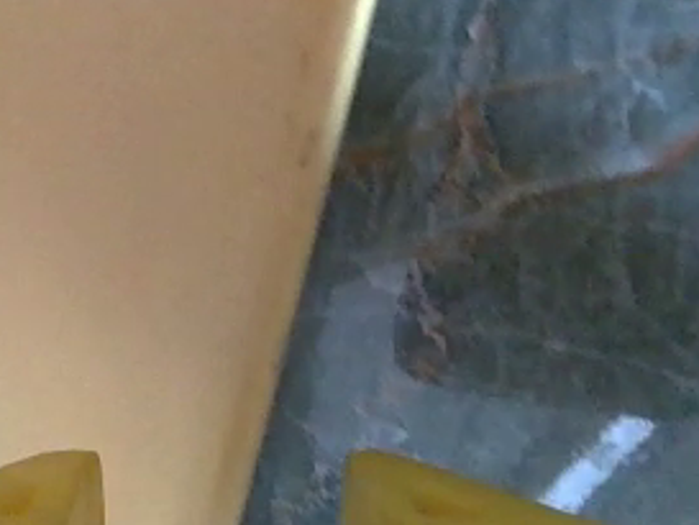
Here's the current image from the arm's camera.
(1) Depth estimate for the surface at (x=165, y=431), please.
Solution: I'd say 115 millimeters.
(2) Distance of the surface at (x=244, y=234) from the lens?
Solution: Looks like 97 millimeters.
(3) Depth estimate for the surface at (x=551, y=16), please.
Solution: The depth is 81 millimeters.
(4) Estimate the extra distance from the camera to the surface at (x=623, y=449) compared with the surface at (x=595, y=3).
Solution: By about 23 millimeters.
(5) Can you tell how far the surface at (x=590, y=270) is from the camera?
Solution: It's about 93 millimeters away.
